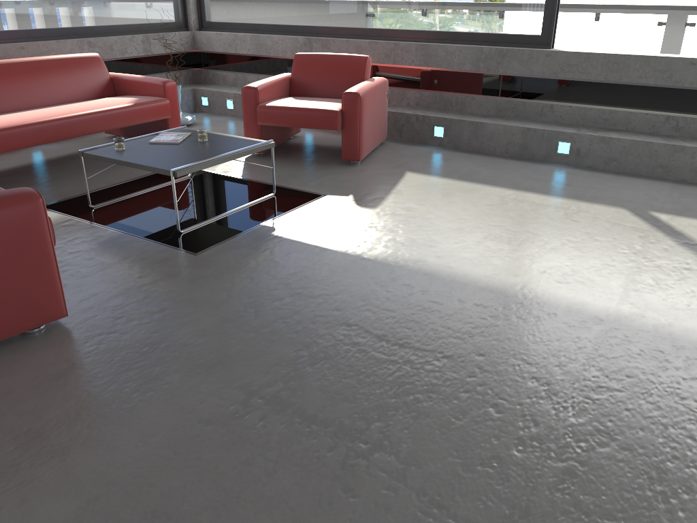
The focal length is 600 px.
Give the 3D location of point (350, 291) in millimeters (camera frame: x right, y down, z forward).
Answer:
(9, 160, 3252)

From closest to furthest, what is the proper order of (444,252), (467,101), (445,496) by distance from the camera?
(445,496) → (444,252) → (467,101)

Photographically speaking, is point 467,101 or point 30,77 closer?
point 30,77

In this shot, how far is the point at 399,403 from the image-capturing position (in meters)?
2.37

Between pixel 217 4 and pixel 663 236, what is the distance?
6.32m

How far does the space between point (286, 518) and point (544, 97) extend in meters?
5.17

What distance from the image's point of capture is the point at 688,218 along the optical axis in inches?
170

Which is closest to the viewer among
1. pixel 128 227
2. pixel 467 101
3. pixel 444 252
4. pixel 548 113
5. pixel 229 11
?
pixel 444 252

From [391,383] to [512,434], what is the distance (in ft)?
1.72

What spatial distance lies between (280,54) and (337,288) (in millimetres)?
4987

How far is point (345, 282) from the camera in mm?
3344

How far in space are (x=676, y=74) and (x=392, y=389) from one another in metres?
4.43

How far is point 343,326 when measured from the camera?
291 centimetres

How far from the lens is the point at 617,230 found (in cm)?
410

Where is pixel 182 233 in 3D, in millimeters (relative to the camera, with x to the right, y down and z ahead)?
(-1102, -188, 4015)

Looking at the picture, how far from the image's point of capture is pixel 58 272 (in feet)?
9.21

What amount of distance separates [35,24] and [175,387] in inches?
222

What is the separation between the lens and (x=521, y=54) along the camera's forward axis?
19.3ft

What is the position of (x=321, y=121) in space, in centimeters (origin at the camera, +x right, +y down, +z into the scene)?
(-24, -125, 540)

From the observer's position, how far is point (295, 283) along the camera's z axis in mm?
3333

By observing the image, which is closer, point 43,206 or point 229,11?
point 43,206

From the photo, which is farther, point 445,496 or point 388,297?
point 388,297

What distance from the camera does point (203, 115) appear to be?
25.4 feet
